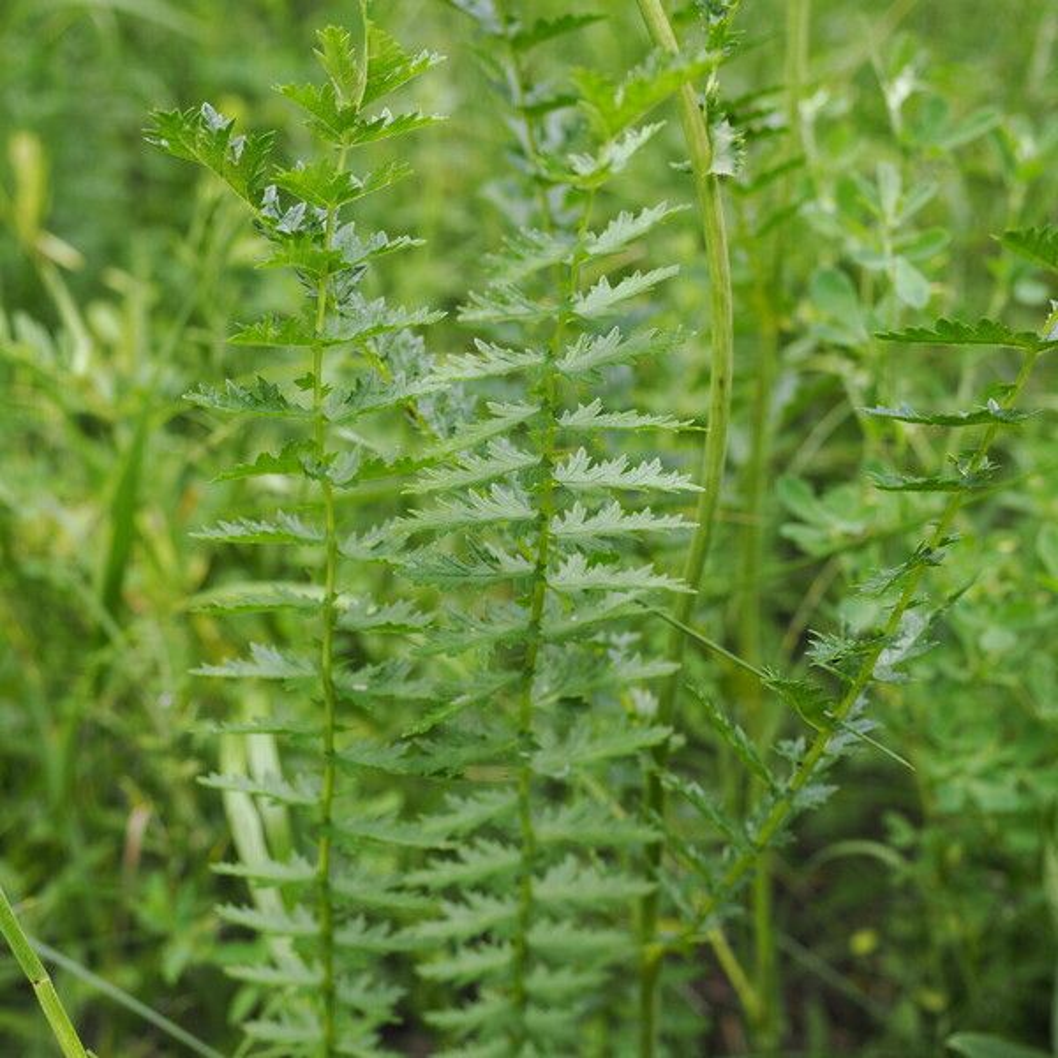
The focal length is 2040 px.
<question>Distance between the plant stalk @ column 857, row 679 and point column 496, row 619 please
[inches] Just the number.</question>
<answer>2.9</answer>
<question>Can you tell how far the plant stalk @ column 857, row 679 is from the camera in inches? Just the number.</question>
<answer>15.8</answer>
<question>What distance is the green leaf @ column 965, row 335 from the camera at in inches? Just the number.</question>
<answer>14.5</answer>
